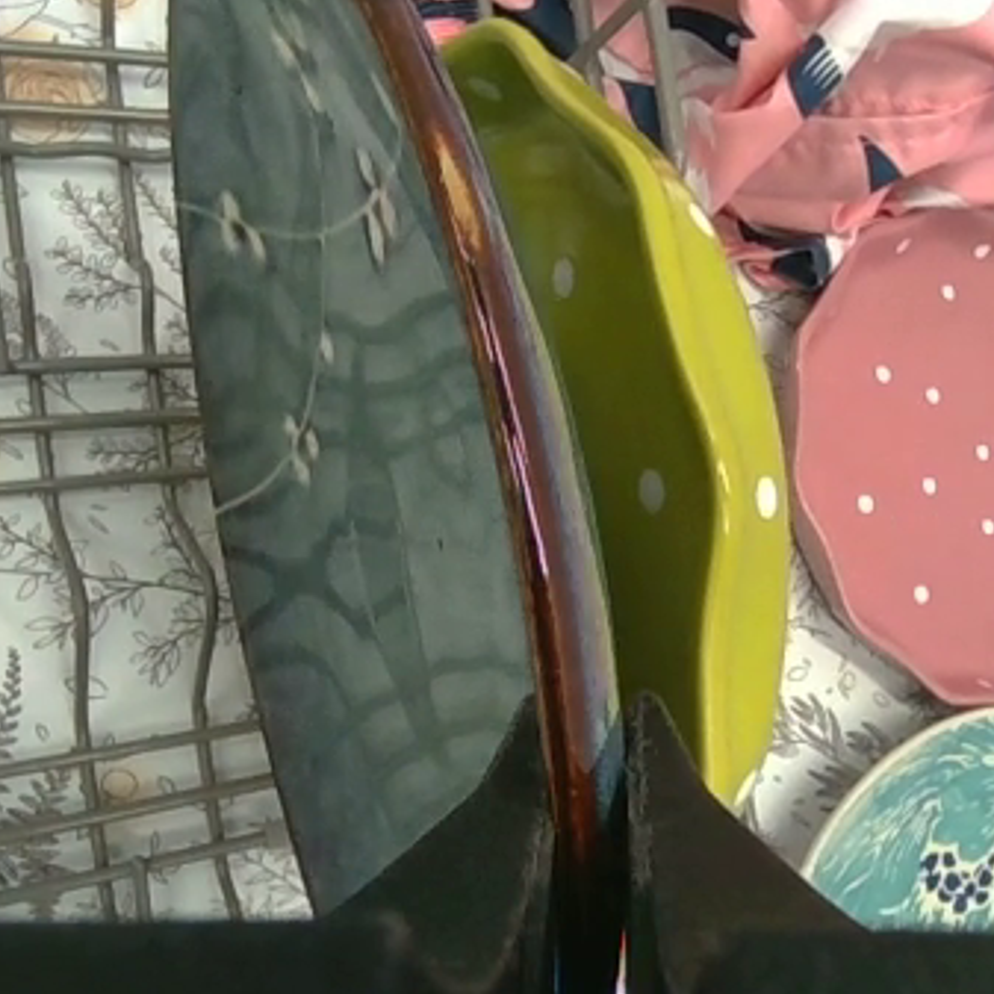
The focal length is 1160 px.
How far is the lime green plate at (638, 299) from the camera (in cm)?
19.7
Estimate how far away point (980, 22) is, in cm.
30.4
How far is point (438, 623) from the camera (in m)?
0.174
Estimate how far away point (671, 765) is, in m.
0.114
